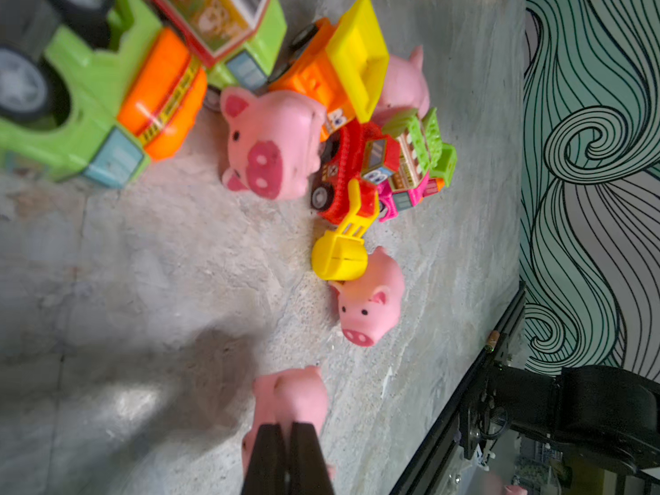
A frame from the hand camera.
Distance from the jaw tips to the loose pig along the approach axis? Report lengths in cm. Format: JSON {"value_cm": 5.9}
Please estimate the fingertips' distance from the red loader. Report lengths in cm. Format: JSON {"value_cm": 10.0}
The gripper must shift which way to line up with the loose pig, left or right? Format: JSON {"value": "right"}
